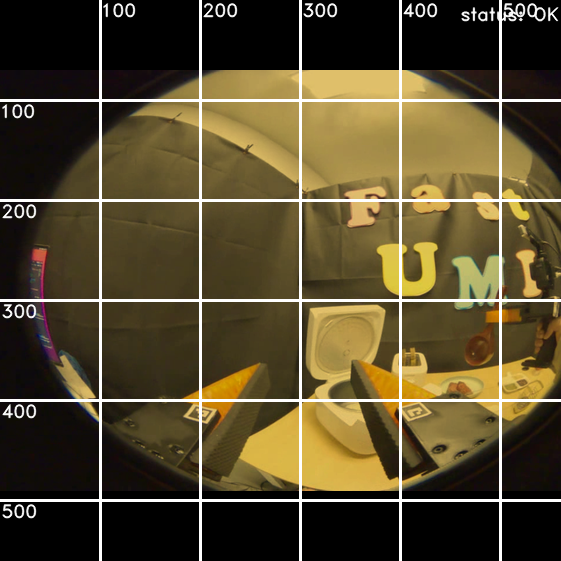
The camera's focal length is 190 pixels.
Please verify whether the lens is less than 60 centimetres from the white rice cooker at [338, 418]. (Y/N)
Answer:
Y
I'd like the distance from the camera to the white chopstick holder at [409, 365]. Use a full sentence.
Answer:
Seen from the camera, the white chopstick holder at [409, 365] lies at a depth of 52.9 centimetres.
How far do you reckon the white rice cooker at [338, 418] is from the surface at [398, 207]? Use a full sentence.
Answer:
The estimated distance from the surface at [398, 207] to the white rice cooker at [338, 418] is 128.0 centimetres.
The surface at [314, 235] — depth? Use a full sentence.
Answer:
The range from the camera to the surface at [314, 235] is 135.1 centimetres.
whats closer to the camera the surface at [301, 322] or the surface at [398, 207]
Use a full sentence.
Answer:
In this photo, of the surface at [301, 322] and the surface at [398, 207], the one closer to the camera is the surface at [398, 207].
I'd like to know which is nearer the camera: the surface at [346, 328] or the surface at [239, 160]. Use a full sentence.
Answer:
Of the surface at [346, 328] and the surface at [239, 160], the lower depth value goes to the surface at [346, 328].
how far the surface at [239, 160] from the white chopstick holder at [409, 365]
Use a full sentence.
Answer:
The surface at [239, 160] and the white chopstick holder at [409, 365] sit about 153.3 centimetres from each other.
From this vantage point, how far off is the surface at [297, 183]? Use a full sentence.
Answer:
The surface at [297, 183] appears at a camera distance of 150.6 centimetres.
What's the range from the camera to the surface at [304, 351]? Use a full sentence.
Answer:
The image puts the surface at [304, 351] at a depth of 117.5 centimetres.
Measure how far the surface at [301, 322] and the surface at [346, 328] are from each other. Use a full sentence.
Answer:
In the real scene, the surface at [301, 322] and the surface at [346, 328] are separated by 79.8 centimetres, point to point.
